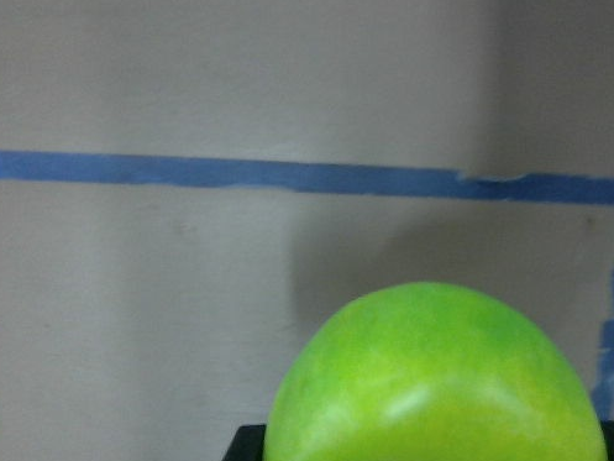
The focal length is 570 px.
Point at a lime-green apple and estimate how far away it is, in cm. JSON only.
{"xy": [429, 410], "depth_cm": 12.1}
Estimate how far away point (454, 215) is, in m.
0.210
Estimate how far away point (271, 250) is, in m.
0.212
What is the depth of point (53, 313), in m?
0.215
